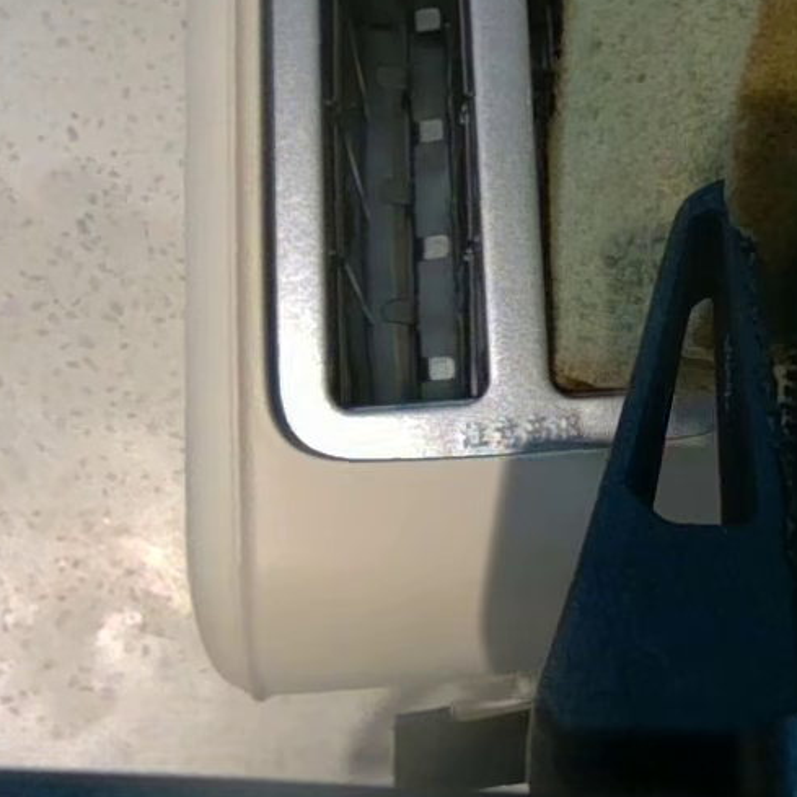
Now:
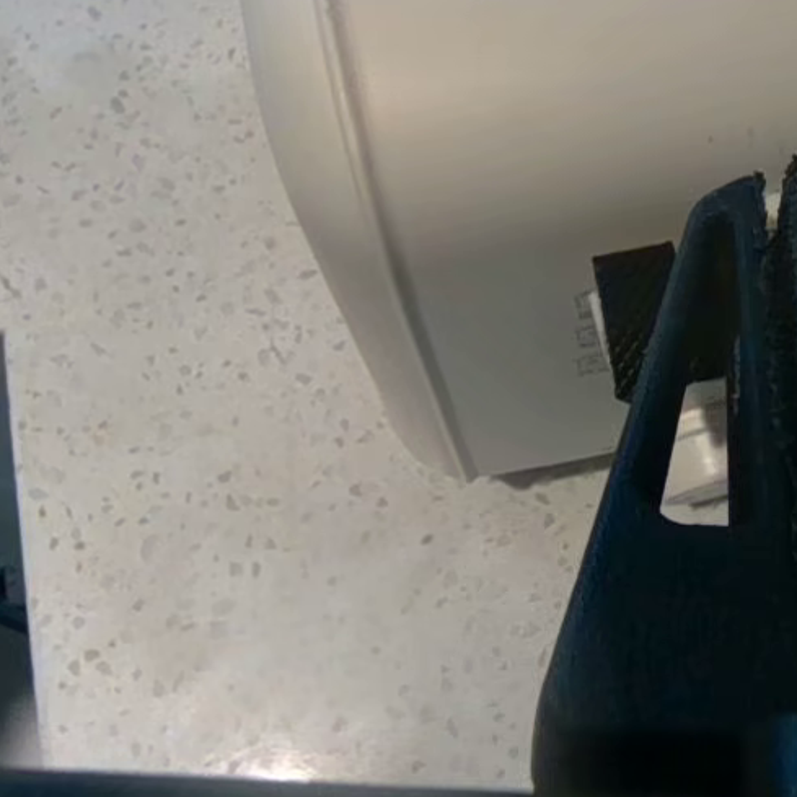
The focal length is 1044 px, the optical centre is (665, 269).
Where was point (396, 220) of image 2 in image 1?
[271, 676]
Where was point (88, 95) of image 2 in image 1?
[58, 212]
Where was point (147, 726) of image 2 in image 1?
[44, 755]
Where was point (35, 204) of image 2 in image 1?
[0, 306]
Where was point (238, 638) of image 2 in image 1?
[124, 698]
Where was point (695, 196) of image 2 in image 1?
[474, 677]
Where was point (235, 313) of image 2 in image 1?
[159, 431]
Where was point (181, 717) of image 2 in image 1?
[71, 753]
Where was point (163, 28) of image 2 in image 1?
[132, 159]
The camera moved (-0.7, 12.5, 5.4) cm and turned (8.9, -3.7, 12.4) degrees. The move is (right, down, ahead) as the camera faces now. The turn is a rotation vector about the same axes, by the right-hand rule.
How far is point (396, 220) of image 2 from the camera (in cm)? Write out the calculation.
In image 1: (271, 676)
Lens distortion: small
Without the rotation = (271, 676) rotated by (-8.9, 3.7, -12.4) degrees = (437, 940)
Shift in y = 940 - 220 = 720 px
Pixels from centre = 940 - 269 = 671 px
Depth = (focal length · move down - pixels from centre · move ahead) / shift = (1044 · 12.5 - 671 · 5.4) / 720 = (13050 - 3623.4) / 720 = 9426.6 / 720 = 13.1 cm
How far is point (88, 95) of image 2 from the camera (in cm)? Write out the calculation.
In image 1: (58, 212)
Lens distortion: small
Without the rotation = (58, 212) rotated by (-8.9, 3.7, -12.4) degrees = (157, 495)
Shift in y = 495 - 95 = 400 px
Pixels from centre = 495 - 269 = 226 px
Depth = (focal length · move down - pixels from centre · move ahead) / shift = (1044 · 12.5 - 226 · 5.4) / 400 = (13050 - 1220.4) / 400 = 11829.6 / 400 = 29.6 cm
